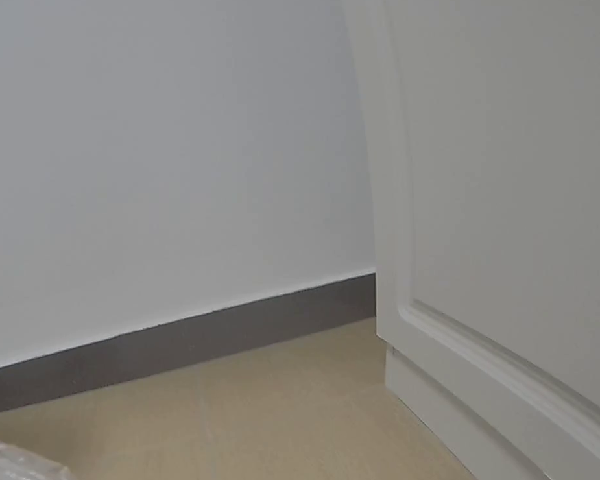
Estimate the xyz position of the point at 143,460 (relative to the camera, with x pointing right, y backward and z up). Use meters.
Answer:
(-0.192, -0.327, -0.273)

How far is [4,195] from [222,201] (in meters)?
0.354

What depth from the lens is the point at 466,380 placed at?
283 mm

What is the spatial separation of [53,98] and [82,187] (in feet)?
0.489

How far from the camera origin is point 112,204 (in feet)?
1.573

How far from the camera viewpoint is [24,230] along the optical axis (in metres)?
0.427

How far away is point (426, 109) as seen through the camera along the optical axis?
0.946ft

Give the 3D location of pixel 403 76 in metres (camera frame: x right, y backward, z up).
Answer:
(0.094, -0.303, 0.148)

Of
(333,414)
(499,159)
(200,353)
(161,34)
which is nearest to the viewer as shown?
(499,159)

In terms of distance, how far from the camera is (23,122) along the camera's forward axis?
41.1 cm

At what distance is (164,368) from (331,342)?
0.310 metres

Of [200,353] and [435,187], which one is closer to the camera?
[435,187]

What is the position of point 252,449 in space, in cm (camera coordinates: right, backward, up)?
(-4.9, -34.9, -24.9)

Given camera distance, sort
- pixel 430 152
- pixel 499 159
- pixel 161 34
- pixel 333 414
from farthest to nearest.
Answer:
pixel 161 34 → pixel 333 414 → pixel 430 152 → pixel 499 159

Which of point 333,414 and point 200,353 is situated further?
point 200,353

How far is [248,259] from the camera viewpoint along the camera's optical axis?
0.573m

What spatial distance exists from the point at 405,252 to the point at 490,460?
0.732ft

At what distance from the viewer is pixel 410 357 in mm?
366

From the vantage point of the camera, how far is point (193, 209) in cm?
52.9

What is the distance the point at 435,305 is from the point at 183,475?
335mm

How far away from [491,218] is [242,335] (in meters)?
0.455

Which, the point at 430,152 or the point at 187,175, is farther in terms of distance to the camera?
the point at 187,175

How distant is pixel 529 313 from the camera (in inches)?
8.71
